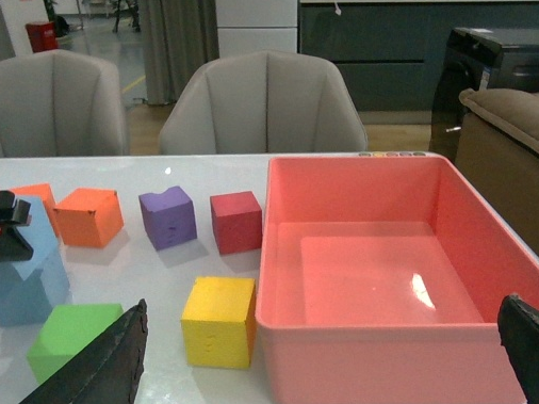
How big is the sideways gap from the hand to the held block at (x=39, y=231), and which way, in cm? 24.3 centimetres left.
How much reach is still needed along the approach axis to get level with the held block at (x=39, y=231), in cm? 28.4 centimetres.
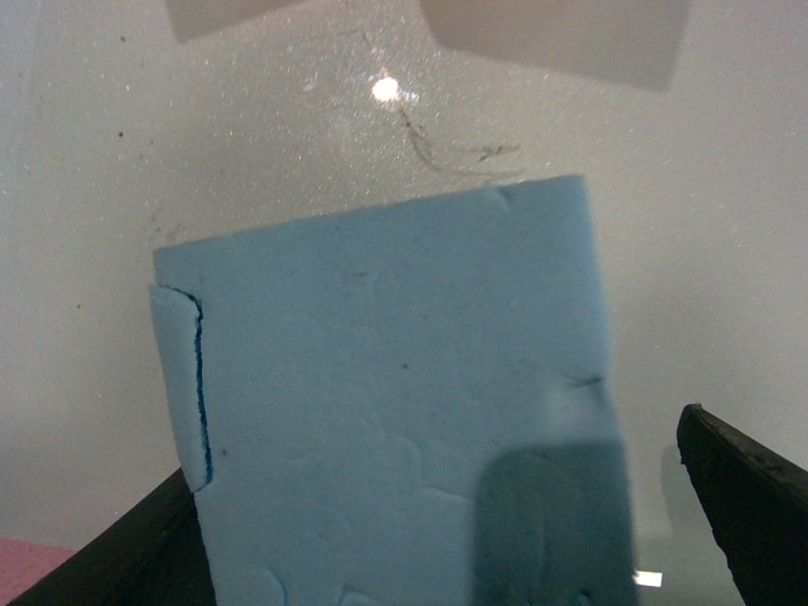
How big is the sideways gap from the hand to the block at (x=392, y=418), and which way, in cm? 0.9 centimetres left.
